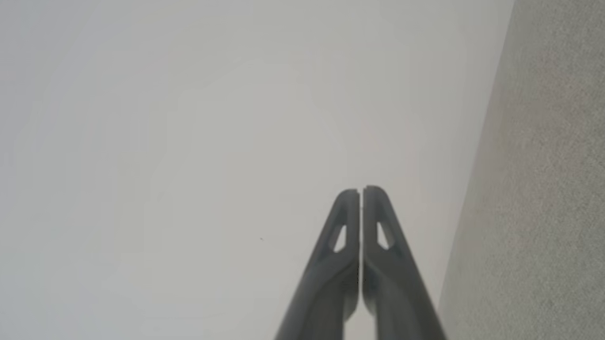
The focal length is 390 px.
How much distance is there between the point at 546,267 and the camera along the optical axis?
0.850 feet

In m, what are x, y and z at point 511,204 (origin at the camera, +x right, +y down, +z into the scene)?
(0.180, 0.031, 0.322)

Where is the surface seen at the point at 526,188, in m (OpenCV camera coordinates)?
(0.176, 0.015, 0.290)

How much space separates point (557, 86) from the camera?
243 mm

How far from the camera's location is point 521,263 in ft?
0.98

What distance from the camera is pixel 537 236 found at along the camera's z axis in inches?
10.66

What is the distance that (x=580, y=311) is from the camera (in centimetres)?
21.9

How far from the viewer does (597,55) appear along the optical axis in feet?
0.65

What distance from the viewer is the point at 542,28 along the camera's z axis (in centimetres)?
26.8

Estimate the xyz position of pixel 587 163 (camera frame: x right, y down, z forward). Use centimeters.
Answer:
(16.6, -0.3, 20.9)

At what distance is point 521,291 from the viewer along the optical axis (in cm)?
29.7

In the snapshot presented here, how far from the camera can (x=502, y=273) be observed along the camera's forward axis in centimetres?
33.9
